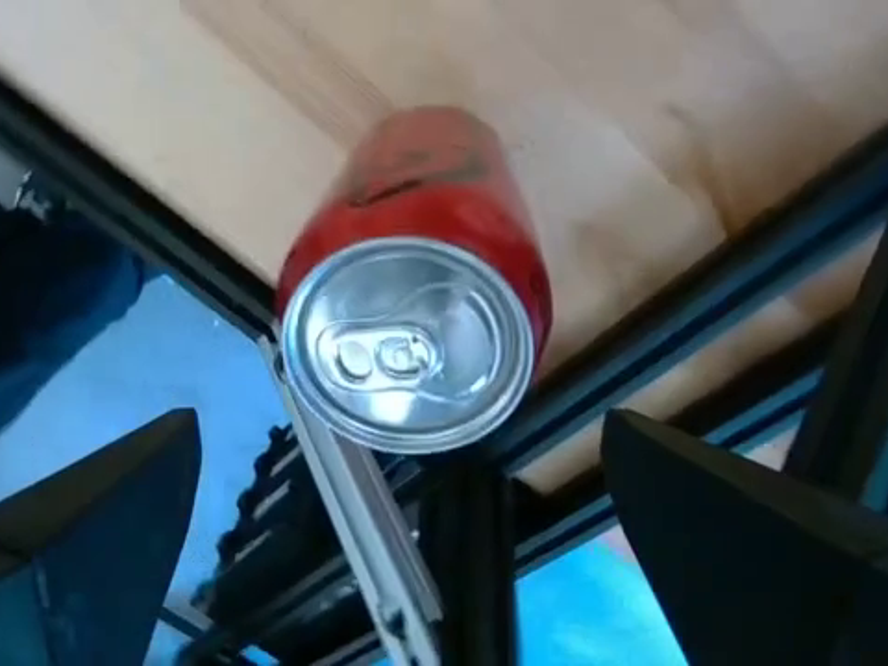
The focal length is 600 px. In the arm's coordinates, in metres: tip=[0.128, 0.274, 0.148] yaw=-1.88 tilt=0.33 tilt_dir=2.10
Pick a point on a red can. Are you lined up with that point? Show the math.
Red can: pixel (413, 296)
Where the gripper would land: (435, 343)
Offset right in the picture ≈ -0.007 m
Offset up in the picture ≈ 0.011 m
Picture right, in the arm's axes = (cos(yaw), sin(yaw)) = (cos(-1.88), sin(-1.88)) = (-0.304, -0.953)
Picture up, in the arm's axes = (-sin(yaw), cos(yaw)) = (0.953, -0.304)
Move = offset right · picture right + offset up · picture up = -0.007 · (-0.304, -0.953) + 0.011 · (0.953, -0.304) = (0.013, 0.003) m
Target = tip + move = (0.128, 0.274) + (0.013, 0.003) = (0.141, 0.277) m
Length of the move = √(0.013² + 0.003²) = 0.013 m
Lined up (within 0.02 m)? 0.013 < 0.02, so yes
